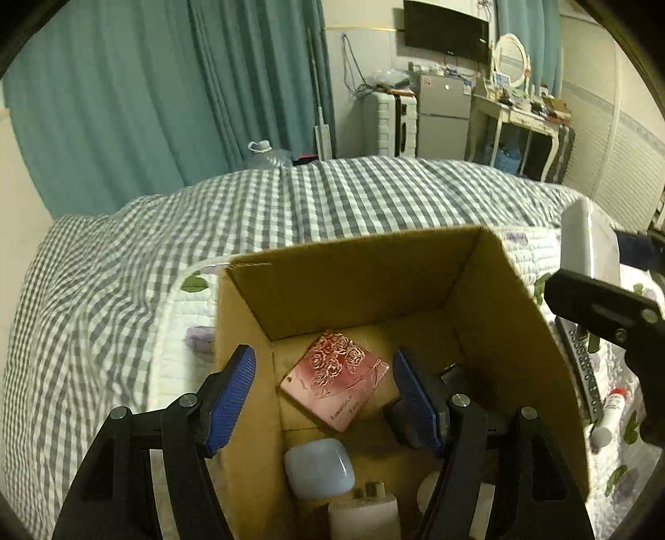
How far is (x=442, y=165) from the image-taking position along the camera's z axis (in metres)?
0.36

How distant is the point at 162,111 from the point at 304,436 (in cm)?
148.9

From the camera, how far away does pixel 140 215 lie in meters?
0.37

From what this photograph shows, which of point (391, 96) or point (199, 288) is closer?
point (199, 288)

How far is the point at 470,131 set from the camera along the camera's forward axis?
1.53m

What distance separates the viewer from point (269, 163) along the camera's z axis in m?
1.28

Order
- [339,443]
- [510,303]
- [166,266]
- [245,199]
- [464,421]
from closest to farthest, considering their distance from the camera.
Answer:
[464,421] → [510,303] → [339,443] → [166,266] → [245,199]

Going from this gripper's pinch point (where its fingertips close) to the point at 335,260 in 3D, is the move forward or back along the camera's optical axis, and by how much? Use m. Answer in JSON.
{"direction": "forward", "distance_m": 0.032}

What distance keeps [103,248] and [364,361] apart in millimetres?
464

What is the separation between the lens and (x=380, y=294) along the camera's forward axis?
197 mm

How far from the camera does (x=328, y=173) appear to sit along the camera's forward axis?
14.16 inches

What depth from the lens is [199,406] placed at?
6.9 centimetres

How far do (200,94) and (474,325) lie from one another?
200.9cm

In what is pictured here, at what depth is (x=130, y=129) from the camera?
0.70 m

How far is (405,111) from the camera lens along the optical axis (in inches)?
49.49

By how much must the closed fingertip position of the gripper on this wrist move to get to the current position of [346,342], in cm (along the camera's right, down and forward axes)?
(2.1, 1.6, 8.7)

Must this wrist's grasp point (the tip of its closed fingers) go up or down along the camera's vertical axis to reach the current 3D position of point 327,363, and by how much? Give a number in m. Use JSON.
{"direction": "down", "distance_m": 0.031}

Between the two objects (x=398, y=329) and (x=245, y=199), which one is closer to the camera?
(x=398, y=329)

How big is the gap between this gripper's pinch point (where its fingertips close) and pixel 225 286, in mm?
67

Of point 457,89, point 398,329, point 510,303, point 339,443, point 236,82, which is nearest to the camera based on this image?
point 510,303

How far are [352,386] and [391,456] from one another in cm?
6.9

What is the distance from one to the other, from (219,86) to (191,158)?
718 mm

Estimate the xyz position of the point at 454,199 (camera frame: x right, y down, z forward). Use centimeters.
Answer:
(17.9, -11.5, 30.0)

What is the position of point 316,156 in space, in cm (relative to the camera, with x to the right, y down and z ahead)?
(-4.8, -105.7, 193.8)

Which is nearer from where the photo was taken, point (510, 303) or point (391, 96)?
point (510, 303)

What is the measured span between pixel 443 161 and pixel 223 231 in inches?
14.99

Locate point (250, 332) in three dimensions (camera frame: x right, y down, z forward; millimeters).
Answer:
(-50, 34, 174)
